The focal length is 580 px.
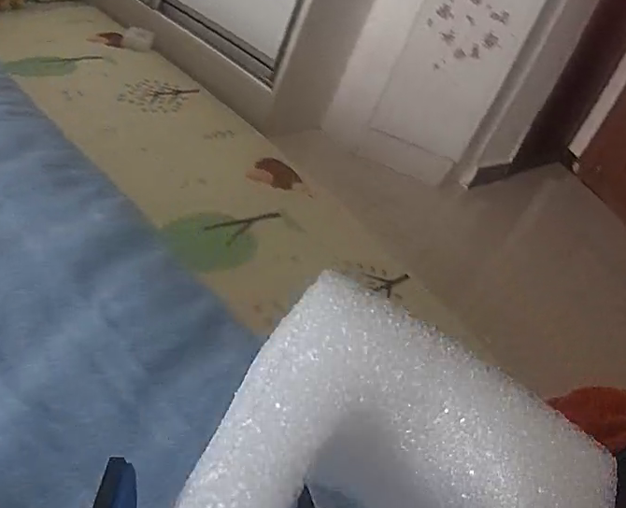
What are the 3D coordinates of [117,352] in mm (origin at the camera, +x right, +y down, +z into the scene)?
(-67, 34, 189)

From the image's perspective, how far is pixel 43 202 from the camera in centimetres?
23.7

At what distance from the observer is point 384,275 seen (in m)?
1.218

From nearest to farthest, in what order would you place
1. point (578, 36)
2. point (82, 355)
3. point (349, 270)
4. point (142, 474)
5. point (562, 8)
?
point (142, 474)
point (82, 355)
point (349, 270)
point (562, 8)
point (578, 36)

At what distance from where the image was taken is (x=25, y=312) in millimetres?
187

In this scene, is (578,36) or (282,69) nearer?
(282,69)

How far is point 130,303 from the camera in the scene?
210 millimetres

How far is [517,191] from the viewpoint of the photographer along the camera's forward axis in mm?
1944

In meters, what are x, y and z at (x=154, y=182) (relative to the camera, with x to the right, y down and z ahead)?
(-0.319, -0.151, 1.145)

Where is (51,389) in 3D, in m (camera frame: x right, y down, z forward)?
(-0.083, 0.043, 0.167)

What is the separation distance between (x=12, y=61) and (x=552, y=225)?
5.709ft

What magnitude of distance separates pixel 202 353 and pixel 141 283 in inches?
1.61

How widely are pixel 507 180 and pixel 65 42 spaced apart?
1.520 metres

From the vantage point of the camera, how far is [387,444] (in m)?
0.091

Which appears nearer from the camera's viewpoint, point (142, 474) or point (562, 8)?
point (142, 474)

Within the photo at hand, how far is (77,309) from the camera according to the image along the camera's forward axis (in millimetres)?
197

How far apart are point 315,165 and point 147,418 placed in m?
1.319

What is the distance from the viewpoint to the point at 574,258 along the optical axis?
1760 millimetres

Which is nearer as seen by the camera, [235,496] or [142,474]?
[235,496]

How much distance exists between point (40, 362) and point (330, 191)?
1.231 meters

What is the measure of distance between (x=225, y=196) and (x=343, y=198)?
0.322m

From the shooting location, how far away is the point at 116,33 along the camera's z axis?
5.486 feet

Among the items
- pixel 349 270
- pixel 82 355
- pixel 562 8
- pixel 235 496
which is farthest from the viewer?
pixel 562 8
